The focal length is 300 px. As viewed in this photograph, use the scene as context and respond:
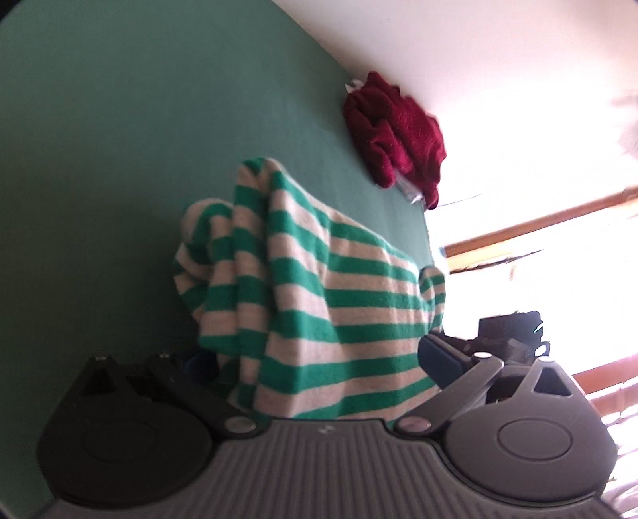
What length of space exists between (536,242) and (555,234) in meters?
0.124

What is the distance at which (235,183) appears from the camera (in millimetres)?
184

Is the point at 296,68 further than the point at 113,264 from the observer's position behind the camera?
Yes

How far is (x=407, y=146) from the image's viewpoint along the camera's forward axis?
435mm

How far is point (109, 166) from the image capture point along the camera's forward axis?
109 mm

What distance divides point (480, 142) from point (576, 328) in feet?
6.392

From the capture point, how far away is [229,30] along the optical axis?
0.686 feet

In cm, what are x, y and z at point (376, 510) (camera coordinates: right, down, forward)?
(0.8, 4.2, 3.8)

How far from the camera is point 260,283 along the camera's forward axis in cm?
10.9

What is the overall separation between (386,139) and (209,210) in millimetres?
337

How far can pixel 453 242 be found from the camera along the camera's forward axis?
4.233 feet

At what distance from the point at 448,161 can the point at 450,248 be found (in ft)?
2.263

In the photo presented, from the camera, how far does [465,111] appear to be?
572 millimetres

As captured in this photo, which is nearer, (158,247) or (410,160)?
(158,247)

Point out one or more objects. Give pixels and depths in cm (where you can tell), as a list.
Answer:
- green-and-white striped knit garment [319,319]
- crumpled dark red garment [398,136]: 42.1 cm

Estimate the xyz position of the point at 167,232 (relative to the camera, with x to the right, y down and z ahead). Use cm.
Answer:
(-8.1, -1.7, 13.4)

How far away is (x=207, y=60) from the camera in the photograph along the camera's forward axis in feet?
0.590

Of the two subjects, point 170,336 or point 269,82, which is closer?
point 170,336
